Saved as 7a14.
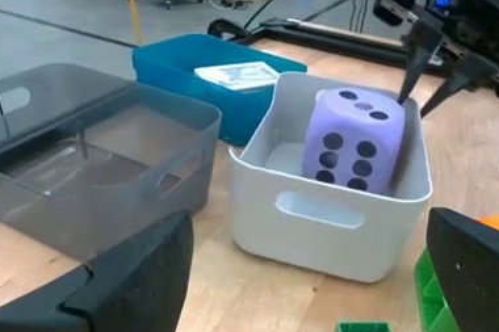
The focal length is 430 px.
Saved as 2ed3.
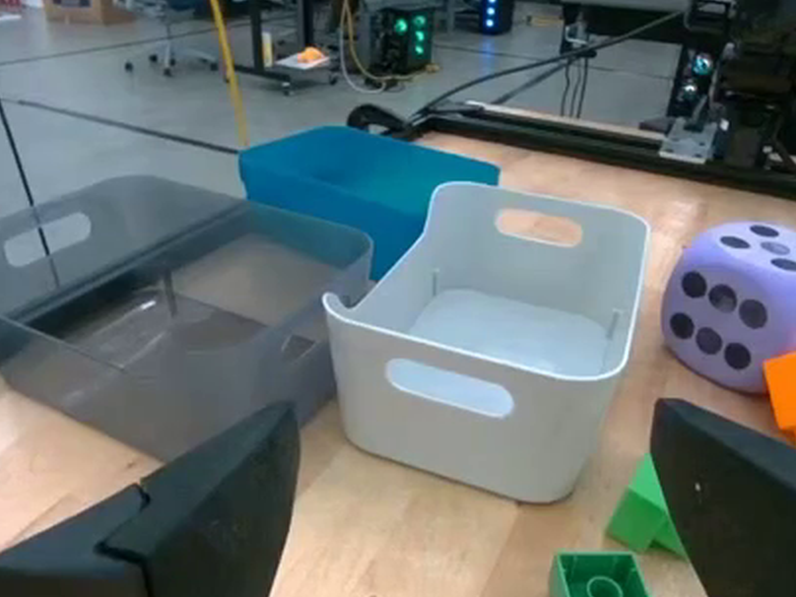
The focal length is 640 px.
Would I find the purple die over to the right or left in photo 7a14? right
